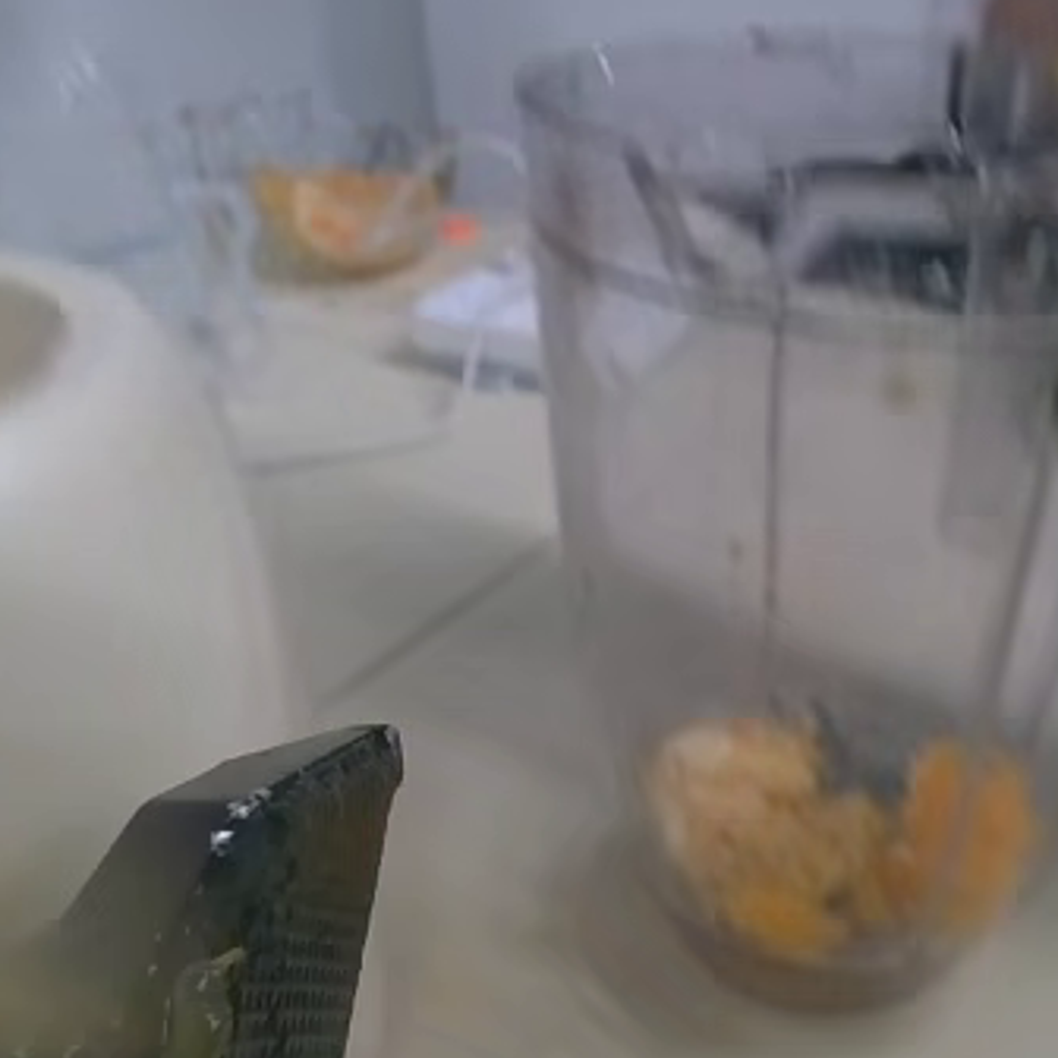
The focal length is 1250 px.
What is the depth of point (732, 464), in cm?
18.3
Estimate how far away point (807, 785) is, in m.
0.220
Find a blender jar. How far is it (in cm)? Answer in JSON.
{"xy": [898, 307], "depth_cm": 16.1}
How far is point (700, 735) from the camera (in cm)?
22.1
